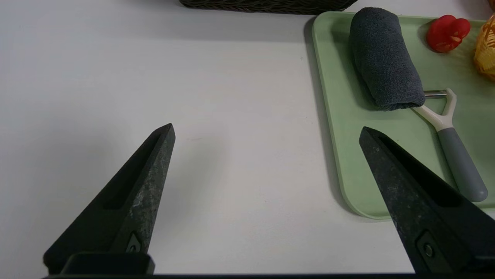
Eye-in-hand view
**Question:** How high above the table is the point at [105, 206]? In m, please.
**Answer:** 0.173 m.

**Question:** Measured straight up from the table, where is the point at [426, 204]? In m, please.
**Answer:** 0.184 m.

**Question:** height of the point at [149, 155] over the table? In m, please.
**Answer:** 0.157 m.

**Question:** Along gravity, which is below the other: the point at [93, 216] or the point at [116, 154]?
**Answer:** The point at [116, 154].

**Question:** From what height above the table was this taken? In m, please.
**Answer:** 0.254 m.

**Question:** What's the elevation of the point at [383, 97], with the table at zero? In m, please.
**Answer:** 0.031 m.

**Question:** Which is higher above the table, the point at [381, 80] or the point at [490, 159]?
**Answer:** The point at [381, 80].

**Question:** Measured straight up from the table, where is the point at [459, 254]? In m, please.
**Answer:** 0.191 m.

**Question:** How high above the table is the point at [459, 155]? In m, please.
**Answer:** 0.020 m.

